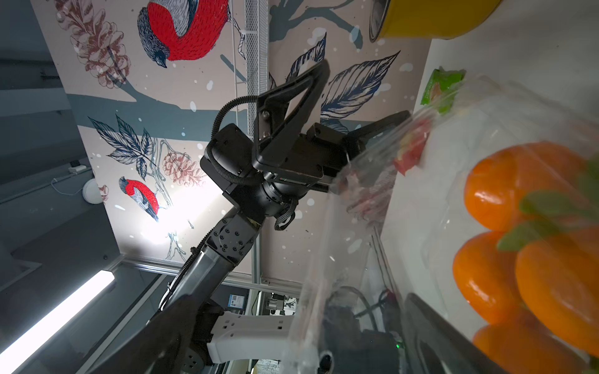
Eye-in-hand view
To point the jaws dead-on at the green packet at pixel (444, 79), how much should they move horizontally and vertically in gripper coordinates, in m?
Right 0.212 m, then up 0.079 m.
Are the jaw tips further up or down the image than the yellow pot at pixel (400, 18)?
Down.
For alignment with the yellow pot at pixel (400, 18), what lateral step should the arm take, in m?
Right 0.118 m.
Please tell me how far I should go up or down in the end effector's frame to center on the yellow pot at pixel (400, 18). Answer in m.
Up 0.141 m.
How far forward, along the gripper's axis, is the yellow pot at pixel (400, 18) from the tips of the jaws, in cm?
24.0 cm.
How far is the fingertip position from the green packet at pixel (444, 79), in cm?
35.9 cm.
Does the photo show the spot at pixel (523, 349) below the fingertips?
Yes.
